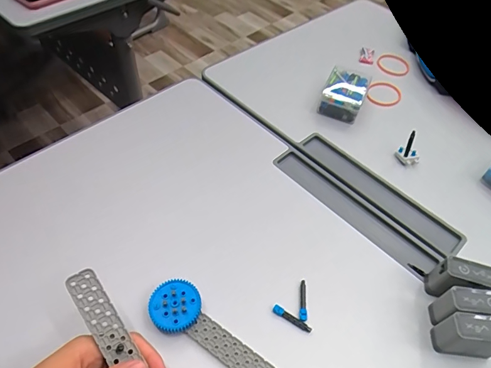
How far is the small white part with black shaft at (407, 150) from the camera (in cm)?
51.4
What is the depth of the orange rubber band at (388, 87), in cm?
61.7
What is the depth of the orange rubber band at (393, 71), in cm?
68.1
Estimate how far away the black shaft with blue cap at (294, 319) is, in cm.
38.0
